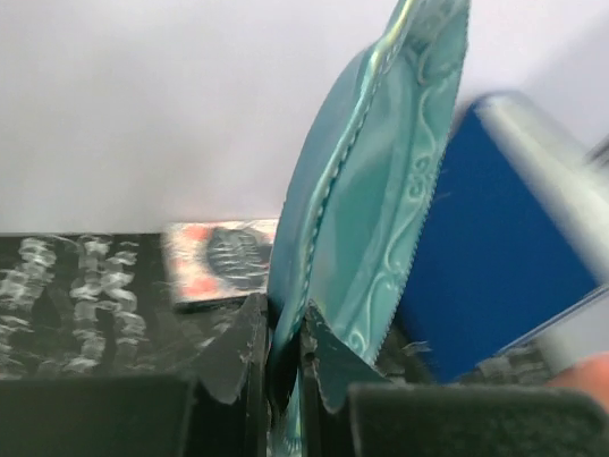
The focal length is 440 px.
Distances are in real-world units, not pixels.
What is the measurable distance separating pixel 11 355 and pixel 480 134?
641 mm

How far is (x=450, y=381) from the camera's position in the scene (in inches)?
25.73

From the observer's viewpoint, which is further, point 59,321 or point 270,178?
point 270,178

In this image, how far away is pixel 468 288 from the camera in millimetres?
610

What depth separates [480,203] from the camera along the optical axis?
1.925 ft

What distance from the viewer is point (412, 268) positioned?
2.374 ft

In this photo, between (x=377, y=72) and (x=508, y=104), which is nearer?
(x=377, y=72)

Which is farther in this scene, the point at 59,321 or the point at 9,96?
the point at 59,321

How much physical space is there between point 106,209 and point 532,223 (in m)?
0.548

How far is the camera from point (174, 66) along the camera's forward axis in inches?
18.11

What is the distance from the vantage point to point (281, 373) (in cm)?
11.8

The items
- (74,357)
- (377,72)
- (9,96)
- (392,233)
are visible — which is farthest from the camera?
(74,357)

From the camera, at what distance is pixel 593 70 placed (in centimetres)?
63.2

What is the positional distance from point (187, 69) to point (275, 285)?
404 mm

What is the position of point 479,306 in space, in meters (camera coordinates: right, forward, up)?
(0.235, 0.596, -0.106)

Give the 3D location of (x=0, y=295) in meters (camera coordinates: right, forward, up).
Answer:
(-0.387, 0.544, -0.085)

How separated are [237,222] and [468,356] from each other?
1.285 feet

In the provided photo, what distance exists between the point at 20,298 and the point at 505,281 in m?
0.615

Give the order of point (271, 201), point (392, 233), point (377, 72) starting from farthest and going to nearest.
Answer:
point (271, 201) > point (392, 233) > point (377, 72)

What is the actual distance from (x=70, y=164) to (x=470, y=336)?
1.860ft

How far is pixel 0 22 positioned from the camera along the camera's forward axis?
15.03 inches

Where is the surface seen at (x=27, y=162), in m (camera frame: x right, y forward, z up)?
(-0.325, 0.510, 0.077)

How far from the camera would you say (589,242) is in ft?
1.499
